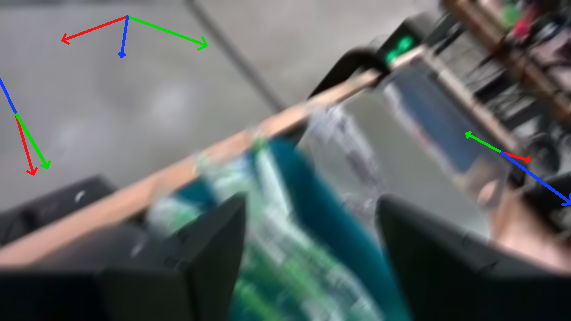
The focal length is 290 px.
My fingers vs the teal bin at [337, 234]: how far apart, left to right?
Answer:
Probably 3.1 cm to the right.
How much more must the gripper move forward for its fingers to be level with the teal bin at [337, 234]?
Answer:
10.6 cm more.
